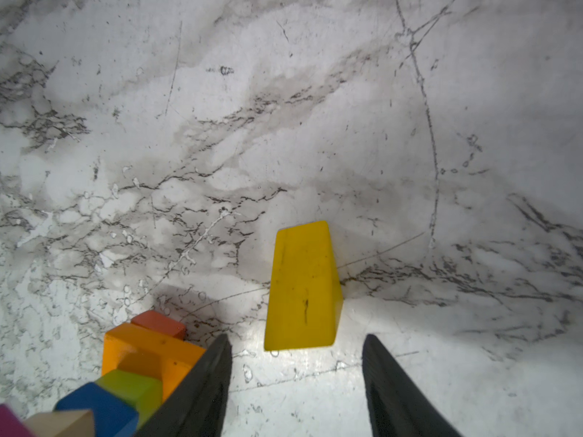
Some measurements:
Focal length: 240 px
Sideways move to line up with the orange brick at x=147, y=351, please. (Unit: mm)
left by 76

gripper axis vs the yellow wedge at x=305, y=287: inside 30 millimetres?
Yes

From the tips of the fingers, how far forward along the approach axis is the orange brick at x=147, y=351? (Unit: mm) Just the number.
21

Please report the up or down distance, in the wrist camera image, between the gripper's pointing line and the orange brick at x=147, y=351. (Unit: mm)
down by 30

